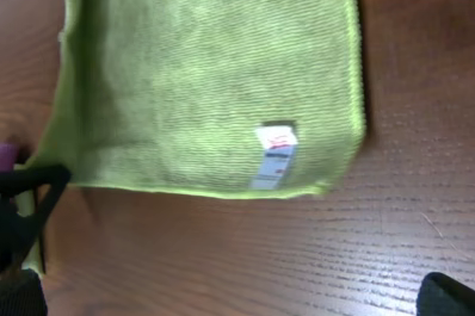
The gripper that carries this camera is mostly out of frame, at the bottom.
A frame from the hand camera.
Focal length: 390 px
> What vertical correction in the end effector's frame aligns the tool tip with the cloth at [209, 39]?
Up 3.9 centimeters.
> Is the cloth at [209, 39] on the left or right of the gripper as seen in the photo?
Left.
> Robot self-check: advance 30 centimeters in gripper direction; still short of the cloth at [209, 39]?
No.
